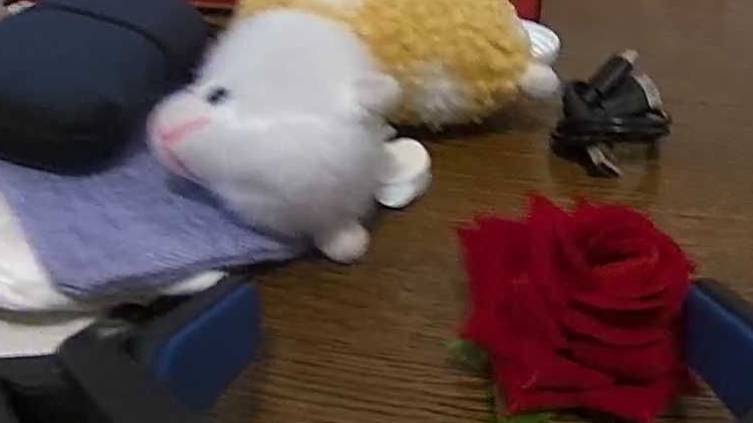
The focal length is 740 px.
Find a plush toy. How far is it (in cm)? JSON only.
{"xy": [281, 128], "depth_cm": 17.7}
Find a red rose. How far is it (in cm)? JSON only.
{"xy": [574, 299], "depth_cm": 14.8}
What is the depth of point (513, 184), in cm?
23.9
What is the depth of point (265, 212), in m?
0.180
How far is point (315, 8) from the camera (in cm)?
22.2
